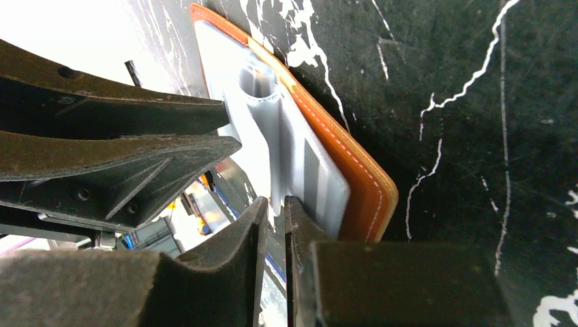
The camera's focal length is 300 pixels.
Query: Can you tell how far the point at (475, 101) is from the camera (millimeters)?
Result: 65 mm
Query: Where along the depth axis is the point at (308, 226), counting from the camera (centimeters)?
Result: 9.9 cm
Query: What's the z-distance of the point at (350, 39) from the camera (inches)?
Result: 3.4 in
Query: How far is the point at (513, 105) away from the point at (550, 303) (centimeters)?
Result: 5.2 cm
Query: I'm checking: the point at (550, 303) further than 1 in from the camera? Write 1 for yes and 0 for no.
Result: 1
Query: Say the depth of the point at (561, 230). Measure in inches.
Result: 2.5 in
